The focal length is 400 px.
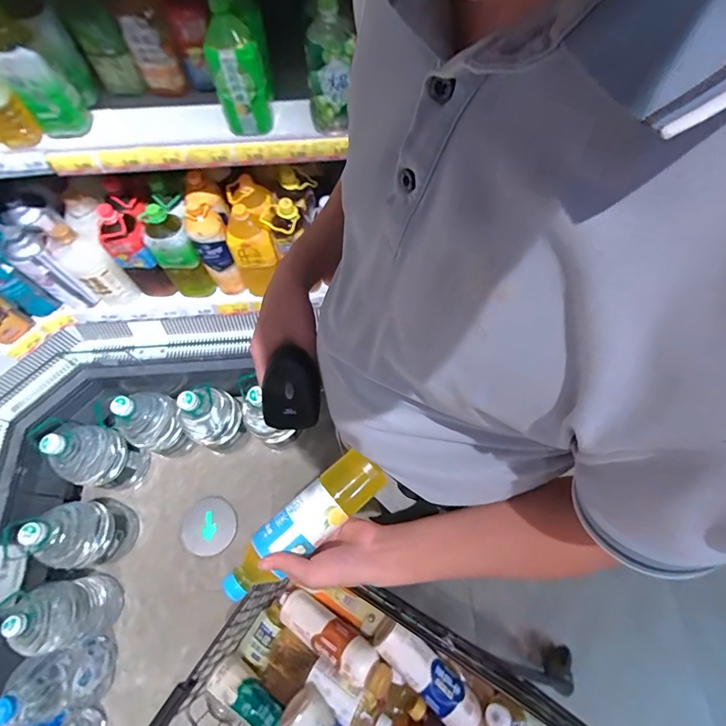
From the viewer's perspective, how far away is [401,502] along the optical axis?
505 mm

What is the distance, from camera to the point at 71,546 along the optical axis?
1157 mm

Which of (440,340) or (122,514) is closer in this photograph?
(440,340)

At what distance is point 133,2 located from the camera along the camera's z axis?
778mm

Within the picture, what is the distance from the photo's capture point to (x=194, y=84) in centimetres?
90.4

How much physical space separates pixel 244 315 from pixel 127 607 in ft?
3.243

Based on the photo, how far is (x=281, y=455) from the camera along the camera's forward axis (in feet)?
5.109

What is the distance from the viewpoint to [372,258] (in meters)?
0.298

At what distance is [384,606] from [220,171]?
3.674 ft

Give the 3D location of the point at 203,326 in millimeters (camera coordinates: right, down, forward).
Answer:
(-502, -114, 1271)

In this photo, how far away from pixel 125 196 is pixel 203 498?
0.991 meters

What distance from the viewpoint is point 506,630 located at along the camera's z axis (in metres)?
1.324

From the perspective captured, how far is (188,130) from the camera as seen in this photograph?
1.149 m

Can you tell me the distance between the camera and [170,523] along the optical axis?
1.403m

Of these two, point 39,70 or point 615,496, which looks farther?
point 39,70

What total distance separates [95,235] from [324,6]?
2.711 ft

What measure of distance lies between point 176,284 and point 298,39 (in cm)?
71.5

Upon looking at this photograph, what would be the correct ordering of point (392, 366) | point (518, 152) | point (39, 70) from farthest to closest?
1. point (39, 70)
2. point (392, 366)
3. point (518, 152)

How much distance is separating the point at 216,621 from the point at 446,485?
4.150 ft

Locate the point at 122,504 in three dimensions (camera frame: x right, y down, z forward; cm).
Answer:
(-81.5, 47.9, 136.8)

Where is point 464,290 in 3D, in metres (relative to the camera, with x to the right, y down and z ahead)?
(0.051, -0.037, 0.204)

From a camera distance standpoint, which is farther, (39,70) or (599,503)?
(39,70)

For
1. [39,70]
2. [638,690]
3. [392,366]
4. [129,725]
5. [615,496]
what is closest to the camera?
[615,496]
